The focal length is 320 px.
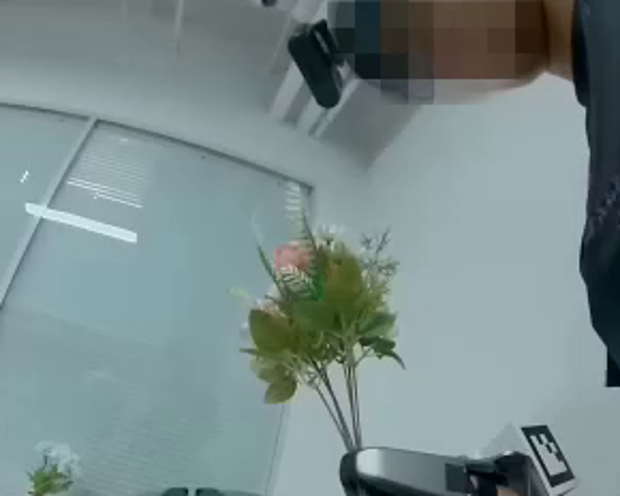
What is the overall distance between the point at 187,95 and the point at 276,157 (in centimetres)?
54.4

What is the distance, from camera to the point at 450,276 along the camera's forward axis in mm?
1080

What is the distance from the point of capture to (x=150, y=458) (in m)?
0.74

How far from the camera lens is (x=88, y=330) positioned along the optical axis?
2.721ft

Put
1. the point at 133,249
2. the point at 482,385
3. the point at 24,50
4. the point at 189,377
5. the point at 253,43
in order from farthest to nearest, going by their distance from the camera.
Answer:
the point at 253,43 > the point at 24,50 > the point at 133,249 > the point at 189,377 > the point at 482,385

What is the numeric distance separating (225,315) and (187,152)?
75.3 cm

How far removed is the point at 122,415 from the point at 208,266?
610mm

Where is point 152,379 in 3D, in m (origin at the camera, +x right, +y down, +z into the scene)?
(-0.474, 0.403, 0.858)

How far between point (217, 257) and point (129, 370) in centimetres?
52.8

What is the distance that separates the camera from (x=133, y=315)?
0.93 metres

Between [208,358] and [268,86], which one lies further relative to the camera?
[268,86]

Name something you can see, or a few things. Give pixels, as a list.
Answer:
- flowers [321,315]

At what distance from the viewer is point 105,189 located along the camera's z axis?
3.611ft

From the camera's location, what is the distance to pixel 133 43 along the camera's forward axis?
61.81 inches

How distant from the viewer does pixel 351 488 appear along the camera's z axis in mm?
180

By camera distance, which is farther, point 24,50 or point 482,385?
point 24,50

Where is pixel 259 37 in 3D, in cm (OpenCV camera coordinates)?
(-23.3, -137.9, 204.0)

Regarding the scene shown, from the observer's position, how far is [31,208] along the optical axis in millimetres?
919
